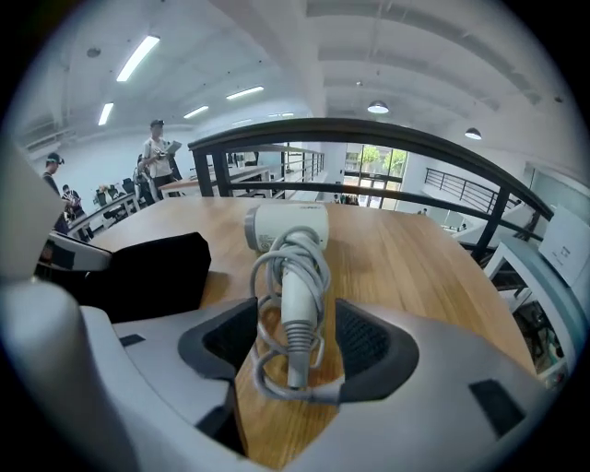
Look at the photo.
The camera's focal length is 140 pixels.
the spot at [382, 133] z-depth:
13.0 inches
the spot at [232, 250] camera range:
8.9 inches
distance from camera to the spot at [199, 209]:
15.7 inches
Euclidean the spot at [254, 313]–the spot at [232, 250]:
6.4 inches
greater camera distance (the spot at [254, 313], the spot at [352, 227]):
the spot at [352, 227]
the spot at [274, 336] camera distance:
4.6 inches
